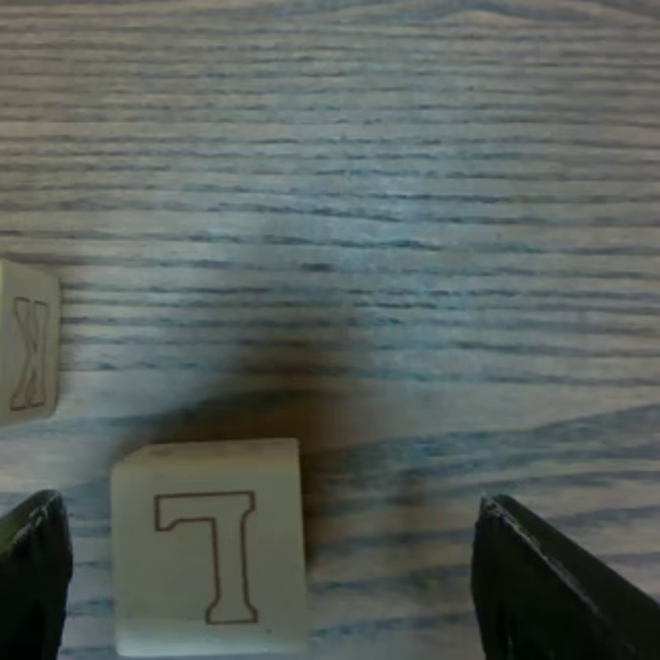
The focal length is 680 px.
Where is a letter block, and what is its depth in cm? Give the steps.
Pixel: (206, 497)
Opposite edges: (112, 553), (301, 544)
Apparent size = sqrt((301 - 112)^2 + (553 - 544)^2) = 189 px
Actual size: about 2.9 cm
Distance = focal length * actual size / apparent size = 680 * 2.9 / 189 = 10.4 cm
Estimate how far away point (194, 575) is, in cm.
10.4
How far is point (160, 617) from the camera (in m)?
0.104
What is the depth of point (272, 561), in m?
0.105
